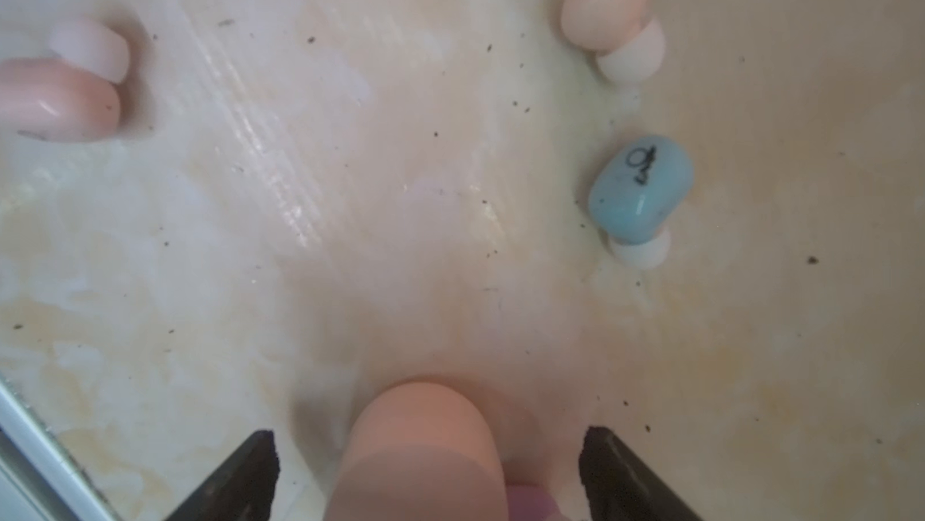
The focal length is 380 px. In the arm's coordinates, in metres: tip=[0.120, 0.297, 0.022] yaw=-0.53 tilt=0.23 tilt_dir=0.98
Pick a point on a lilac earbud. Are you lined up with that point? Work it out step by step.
Lilac earbud: pixel (529, 516)
Spot straight below the gripper: (429, 453)
Offset right in the image ≈ 0.027 m
Offset up in the image ≈ -0.022 m
Image right, in the arm's axes = (cos(yaw), sin(yaw)) = (cos(-0.53), sin(-0.53)) = (0.863, -0.506)
Image up, in the arm's axes = (-sin(yaw), cos(yaw)) = (0.506, 0.863)
Move = offset right * image right + offset up * image up = 0.027 * (0.863, -0.506) + (-0.022) * (0.506, 0.863) = (0.012, -0.033) m
New position = tip + move = (0.120, 0.297) + (0.012, -0.033) = (0.132, 0.264) m
Distance to move = sqrt(0.012^2 + (-0.033)^2) = 0.035 m
Lined up (within 0.02 m)? 0.035 >= 0.02, so no
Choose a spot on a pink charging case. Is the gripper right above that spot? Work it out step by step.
Pink charging case: pixel (414, 486)
Spot straight below the gripper: (429, 453)
Offset right in the image ≈ -0.003 m
Offset up in the image ≈ 0.004 m
Image right, in the arm's axes = (cos(yaw), sin(yaw)) = (cos(-0.53), sin(-0.53)) = (0.863, -0.506)
Image up, in the arm's axes = (-sin(yaw), cos(yaw)) = (0.506, 0.863)
Move = offset right * image right + offset up * image up = -0.003 * (0.863, -0.506) + 0.004 * (0.506, 0.863) = (-0.001, 0.005) m
New position = tip + move = (0.120, 0.297) + (-0.001, 0.005) = (0.119, 0.302) m
Distance to move = sqrt((-0.001)^2 + 0.005^2) = 0.005 m
Lined up (within 0.02 m)? 0.005 < 0.02, so yes
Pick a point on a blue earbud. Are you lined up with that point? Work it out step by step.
Blue earbud: pixel (642, 194)
Spot straight below the gripper: (429, 453)
Offset right in the image ≈ 0.042 m
Offset up in the image ≈ 0.061 m
Image right, in the arm's axes = (cos(yaw), sin(yaw)) = (cos(-0.53), sin(-0.53)) = (0.863, -0.506)
Image up, in the arm's axes = (-sin(yaw), cos(yaw)) = (0.506, 0.863)
Move = offset right * image right + offset up * image up = 0.042 * (0.863, -0.506) + 0.061 * (0.506, 0.863) = (0.067, 0.031) m
New position = tip + move = (0.120, 0.297) + (0.067, 0.031) = (0.187, 0.328) m
Distance to move = sqrt(0.067^2 + 0.031^2) = 0.074 m
Lined up (within 0.02 m)? 0.074 >= 0.02, so no
